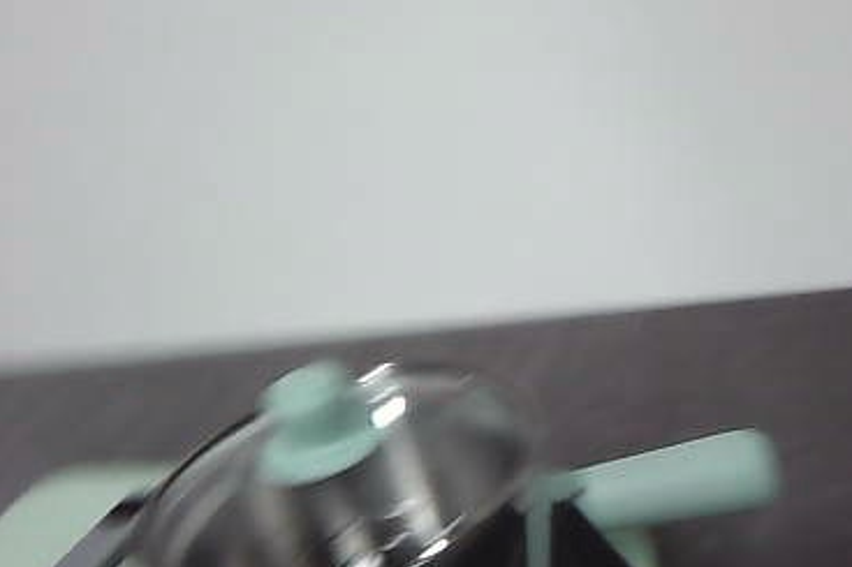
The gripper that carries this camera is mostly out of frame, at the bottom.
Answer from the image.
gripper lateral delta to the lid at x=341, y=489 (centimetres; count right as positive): -7.1
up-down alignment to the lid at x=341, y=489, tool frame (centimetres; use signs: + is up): -13.8
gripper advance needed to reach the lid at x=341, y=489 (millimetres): 231
